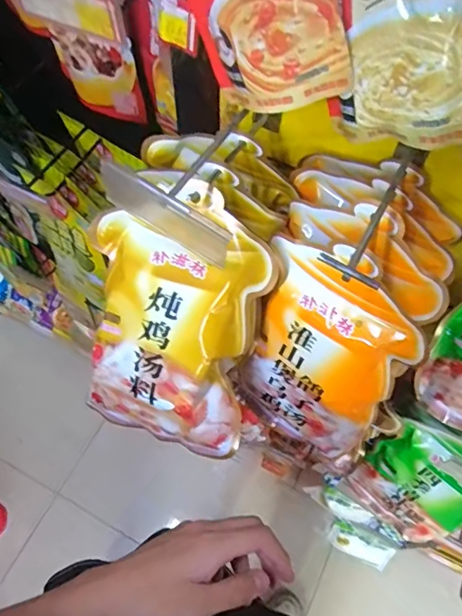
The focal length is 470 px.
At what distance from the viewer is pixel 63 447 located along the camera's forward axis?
1.500 meters

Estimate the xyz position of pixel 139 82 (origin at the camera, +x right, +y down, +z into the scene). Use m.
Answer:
(-0.122, -0.302, 0.633)

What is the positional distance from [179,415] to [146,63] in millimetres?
461

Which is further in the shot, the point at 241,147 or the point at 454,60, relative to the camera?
the point at 241,147

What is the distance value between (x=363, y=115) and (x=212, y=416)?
238mm

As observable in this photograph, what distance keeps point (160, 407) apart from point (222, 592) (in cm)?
15.0

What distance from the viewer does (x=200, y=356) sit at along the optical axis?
13.97 inches

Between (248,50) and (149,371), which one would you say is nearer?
(248,50)

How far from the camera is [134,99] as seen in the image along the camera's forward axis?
663 mm

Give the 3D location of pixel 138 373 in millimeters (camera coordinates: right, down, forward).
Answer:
(-72, 51, 370)

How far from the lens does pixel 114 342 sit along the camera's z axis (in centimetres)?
37.5

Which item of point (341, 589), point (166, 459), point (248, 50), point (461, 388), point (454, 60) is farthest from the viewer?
point (166, 459)

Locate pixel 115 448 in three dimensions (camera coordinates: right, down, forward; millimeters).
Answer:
(-363, 440, 1482)

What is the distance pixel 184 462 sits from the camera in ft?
5.084

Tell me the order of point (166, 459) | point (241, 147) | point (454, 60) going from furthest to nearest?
point (166, 459) > point (241, 147) > point (454, 60)

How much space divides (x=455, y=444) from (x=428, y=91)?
1.240 ft

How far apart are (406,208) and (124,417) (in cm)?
29.0

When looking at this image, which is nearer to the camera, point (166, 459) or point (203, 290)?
point (203, 290)

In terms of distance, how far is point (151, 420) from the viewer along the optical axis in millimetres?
382

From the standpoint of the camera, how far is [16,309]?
1.478 metres

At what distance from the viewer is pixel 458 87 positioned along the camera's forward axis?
258 mm

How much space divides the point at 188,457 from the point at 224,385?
4.108 feet

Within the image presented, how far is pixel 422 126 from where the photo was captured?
27.8 cm
